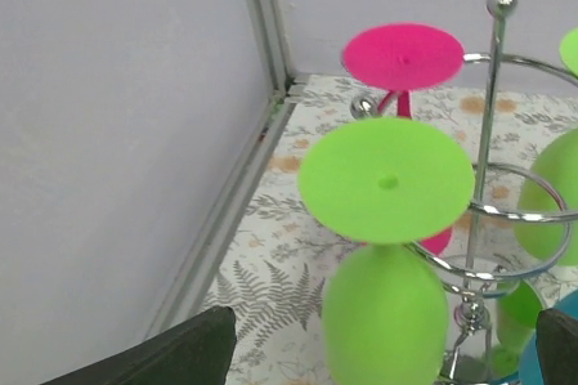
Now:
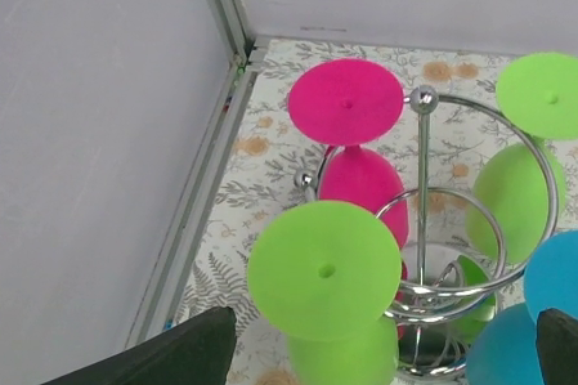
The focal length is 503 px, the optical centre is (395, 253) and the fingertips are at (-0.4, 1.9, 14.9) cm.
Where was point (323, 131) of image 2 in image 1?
[380, 79]
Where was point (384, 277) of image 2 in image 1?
[454, 187]
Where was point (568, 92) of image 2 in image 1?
out of view
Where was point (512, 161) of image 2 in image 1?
[572, 142]
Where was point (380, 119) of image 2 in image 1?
[440, 70]
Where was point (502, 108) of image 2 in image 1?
[567, 64]
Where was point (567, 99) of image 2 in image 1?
out of view
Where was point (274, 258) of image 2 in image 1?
[328, 169]
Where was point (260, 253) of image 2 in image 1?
[311, 164]
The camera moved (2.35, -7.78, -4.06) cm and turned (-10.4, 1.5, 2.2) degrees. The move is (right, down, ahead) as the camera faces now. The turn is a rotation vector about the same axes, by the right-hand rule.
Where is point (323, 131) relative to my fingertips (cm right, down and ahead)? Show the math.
Same point in image 1: (380, 79)
Lens distortion: small
Corrected for the turn = (380, 79) rotated by (10.4, -1.5, -2.2) degrees = (356, -31)
Parallax in y = -31 - 131 = -162 px
Pixels from centre = -31 - 253 = -284 px
Depth = (focal length * move down - pixels from centre * move ahead) / parallax = (503 * (-7.78) - (-284) * (-4.06)) / (-162) = (-3913.34 - 1153.04) / (-162) = -5066.38 / (-162) = 31.3 cm
Right of the camera = (x - centre x) * depth / focal length = (323 - 395) * 31.3 / 503 = -4.5 cm
Down from the camera = (y - centre y) * depth / focal length = (131 - 253) * 31.3 / 503 = -7.6 cm
Offset = (right, down, depth) - fingertips = (-4.5, -7.6, 31.3) - (-0.4, 1.9, 14.9) = (-4.1, -9.5, 16.4) cm
Is that point where the fingertips would close? no
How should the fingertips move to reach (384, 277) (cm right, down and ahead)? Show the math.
Same point in image 1: (454, 187)
Lens distortion: small
Corrected for the turn = (454, 187) rotated by (10.4, -1.5, -2.2) degrees = (438, 89)
Parallax in y = 89 - 277 = -188 px
Pixels from centre = 89 - 253 = -164 px
Depth = (focal length * move down - pixels from centre * move ahead) / parallax = (503 * (-7.78) - (-164) * (-4.06)) / (-188) = (-3913.34 - 665.84) / (-188) = -4579.18 / (-188) = 24.4 cm
Right of the camera = (x - centre x) * depth / focal length = (384 - 395) * 24.4 / 503 = -0.5 cm
Down from the camera = (y - centre y) * depth / focal length = (277 - 253) * 24.4 / 503 = 1.2 cm
Offset = (right, down, depth) - fingertips = (-0.5, 1.2, 24.4) - (-0.4, 1.9, 14.9) = (-0.1, -0.7, 9.5) cm
Is that point where the fingertips would close? no
